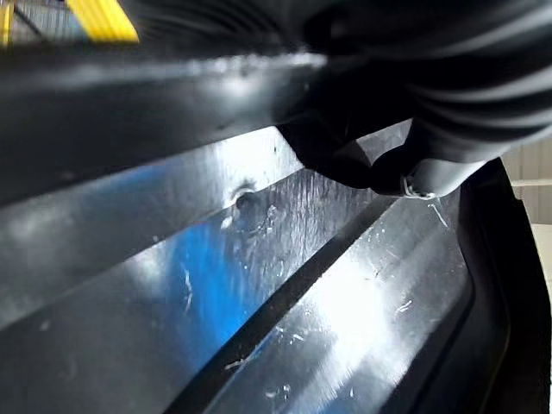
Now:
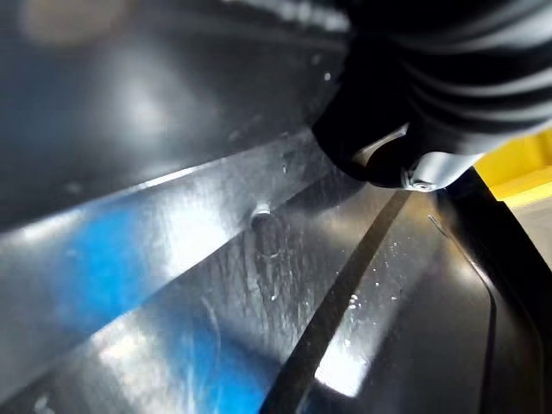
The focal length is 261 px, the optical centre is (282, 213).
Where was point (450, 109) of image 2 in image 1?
on the gripper
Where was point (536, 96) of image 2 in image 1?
on the gripper
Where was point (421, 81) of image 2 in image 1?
on the gripper
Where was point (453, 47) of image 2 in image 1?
on the gripper
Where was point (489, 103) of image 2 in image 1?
on the gripper
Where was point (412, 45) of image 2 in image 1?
on the gripper
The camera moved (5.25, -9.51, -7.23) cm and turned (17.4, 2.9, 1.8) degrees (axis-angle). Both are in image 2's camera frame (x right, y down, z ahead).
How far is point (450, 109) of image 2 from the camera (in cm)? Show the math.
Match in image 1: it moves with the camera, so can't triangulate
Depth by eye ≈ 6.4 cm
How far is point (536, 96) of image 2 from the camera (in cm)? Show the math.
Match in image 1: it moves with the camera, so can't triangulate
Depth by eye ≈ 4.2 cm
